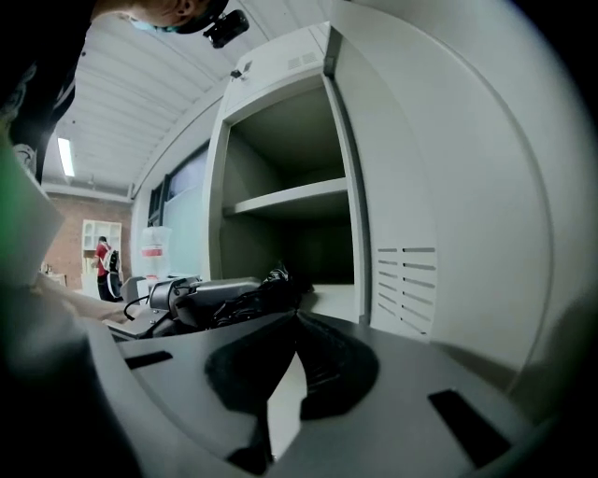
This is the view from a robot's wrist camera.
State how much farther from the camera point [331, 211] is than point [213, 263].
95 mm.
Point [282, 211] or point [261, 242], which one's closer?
Point [282, 211].
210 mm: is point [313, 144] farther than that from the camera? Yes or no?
Yes.
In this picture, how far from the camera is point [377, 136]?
100 mm.
